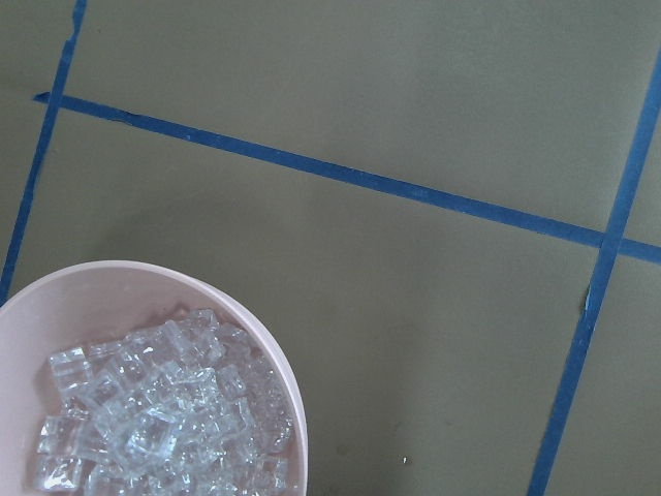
| the spot at pixel (62, 99) distance from lens (cm) | 36.0 |
| the spot at pixel (56, 130) depth (from camera) (cm) | 36.0 |
| the spot at pixel (512, 448) z distance from camera (cm) | 30.3 |
